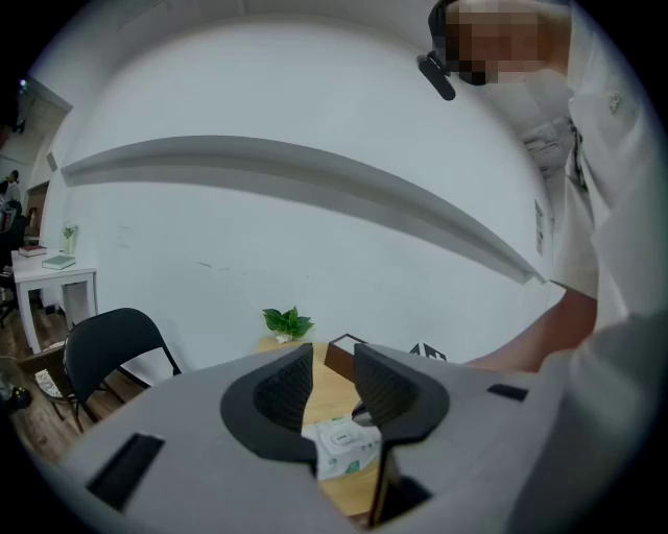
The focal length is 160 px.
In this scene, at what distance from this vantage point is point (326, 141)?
1.593ft

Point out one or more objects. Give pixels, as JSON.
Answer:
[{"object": "pack", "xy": [344, 443]}]

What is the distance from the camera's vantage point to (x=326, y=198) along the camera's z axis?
66.1 cm

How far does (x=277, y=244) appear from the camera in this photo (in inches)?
25.09

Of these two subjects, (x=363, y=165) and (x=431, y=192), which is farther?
(x=431, y=192)

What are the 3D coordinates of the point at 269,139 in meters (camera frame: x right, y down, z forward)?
(-0.232, -0.457, 0.447)

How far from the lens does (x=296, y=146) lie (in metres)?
0.478

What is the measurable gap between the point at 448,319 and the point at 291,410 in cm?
110.4

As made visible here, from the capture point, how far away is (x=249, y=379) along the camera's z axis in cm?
6.0

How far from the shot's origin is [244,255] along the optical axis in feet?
2.016

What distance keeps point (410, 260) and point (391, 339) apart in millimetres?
433

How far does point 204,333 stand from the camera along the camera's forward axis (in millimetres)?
593

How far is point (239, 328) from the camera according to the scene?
0.626 metres

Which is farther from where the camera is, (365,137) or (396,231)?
(396,231)

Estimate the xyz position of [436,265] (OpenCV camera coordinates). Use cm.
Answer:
(57.5, -0.9, 79.9)

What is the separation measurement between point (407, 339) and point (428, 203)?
733 millimetres

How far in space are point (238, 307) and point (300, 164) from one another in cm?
67.8

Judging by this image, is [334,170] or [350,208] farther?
[350,208]
